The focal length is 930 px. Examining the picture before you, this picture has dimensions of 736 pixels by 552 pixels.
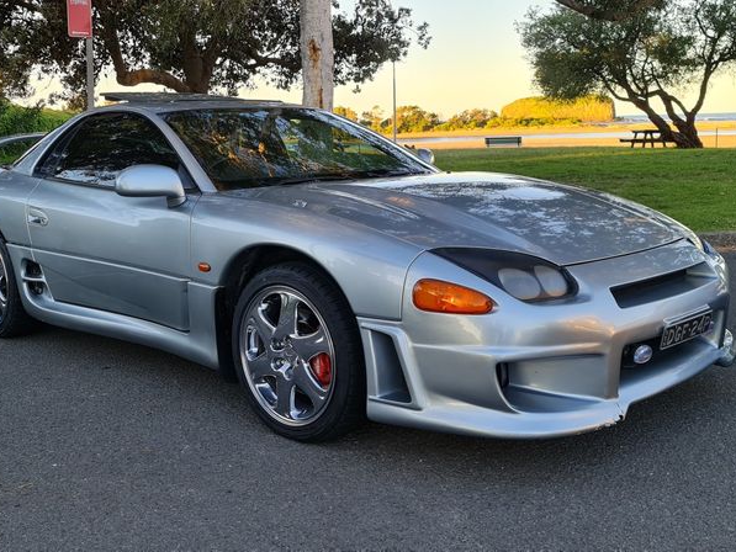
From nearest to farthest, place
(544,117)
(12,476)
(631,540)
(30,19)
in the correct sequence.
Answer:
(631,540) < (12,476) < (30,19) < (544,117)

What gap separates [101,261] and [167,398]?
0.73 m

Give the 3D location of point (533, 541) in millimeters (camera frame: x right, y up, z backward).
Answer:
(496, -797, -2799)

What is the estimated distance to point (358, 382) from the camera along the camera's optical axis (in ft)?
11.1

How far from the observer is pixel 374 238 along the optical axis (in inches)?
132

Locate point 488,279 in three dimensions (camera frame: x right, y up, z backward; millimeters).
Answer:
(411, -11, -3171)

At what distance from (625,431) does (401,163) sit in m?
1.82

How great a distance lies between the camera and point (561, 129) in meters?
50.9

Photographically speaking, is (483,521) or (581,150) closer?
(483,521)

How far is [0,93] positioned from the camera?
18.7m

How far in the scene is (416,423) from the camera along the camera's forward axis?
322 centimetres

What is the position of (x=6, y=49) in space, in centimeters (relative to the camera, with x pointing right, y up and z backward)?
(-610, 382, -1565)

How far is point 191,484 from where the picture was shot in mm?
3257

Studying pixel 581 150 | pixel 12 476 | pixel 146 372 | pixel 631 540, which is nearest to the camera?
pixel 631 540

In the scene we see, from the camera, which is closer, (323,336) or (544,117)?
(323,336)

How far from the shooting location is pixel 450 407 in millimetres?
3181

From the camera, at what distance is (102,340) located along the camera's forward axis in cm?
528

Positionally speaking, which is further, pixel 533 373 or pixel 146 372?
pixel 146 372

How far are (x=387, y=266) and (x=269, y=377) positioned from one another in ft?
2.68

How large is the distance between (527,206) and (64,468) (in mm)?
2065

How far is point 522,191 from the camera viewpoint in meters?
4.09

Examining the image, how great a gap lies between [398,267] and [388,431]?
828mm

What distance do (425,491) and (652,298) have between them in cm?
108
